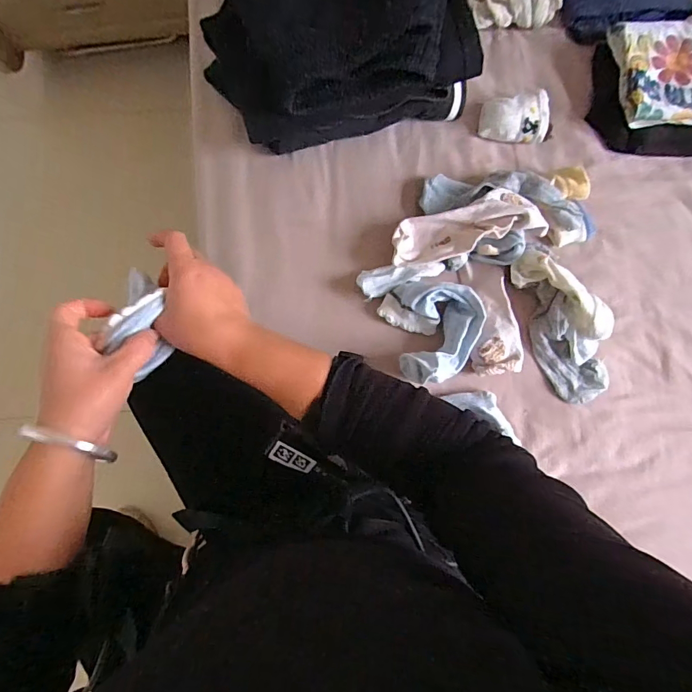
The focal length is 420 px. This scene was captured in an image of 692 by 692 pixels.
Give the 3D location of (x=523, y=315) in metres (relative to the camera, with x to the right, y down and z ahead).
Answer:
(0.228, -0.038, 0.551)

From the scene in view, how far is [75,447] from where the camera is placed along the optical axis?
0.304 metres

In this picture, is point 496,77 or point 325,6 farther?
point 496,77

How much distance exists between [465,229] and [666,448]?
0.372 m

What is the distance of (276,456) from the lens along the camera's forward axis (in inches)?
14.46

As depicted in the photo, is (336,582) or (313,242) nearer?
(336,582)

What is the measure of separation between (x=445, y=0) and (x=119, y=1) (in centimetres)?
110.1

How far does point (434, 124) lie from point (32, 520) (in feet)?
2.020

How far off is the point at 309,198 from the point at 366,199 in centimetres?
7.6

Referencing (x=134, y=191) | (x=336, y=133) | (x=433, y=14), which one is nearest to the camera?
(x=433, y=14)

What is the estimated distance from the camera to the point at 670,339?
1.814 feet

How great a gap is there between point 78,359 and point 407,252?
14.69 inches

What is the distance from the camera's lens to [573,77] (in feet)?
1.965

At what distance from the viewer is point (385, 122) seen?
0.562 metres

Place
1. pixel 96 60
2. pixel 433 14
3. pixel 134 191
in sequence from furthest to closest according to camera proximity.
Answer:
1. pixel 134 191
2. pixel 96 60
3. pixel 433 14

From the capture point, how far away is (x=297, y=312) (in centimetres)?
54.9

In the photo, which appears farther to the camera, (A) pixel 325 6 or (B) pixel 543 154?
(B) pixel 543 154

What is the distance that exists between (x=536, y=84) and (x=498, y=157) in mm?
123

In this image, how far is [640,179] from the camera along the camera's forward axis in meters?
0.572

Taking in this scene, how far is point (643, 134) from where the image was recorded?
0.566 metres

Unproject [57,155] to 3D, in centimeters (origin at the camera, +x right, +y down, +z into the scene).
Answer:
(-90.0, -59.2, 132.9)

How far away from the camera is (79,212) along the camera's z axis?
1.409m

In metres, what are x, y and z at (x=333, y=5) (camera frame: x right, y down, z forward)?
(-0.014, -0.359, 0.461)
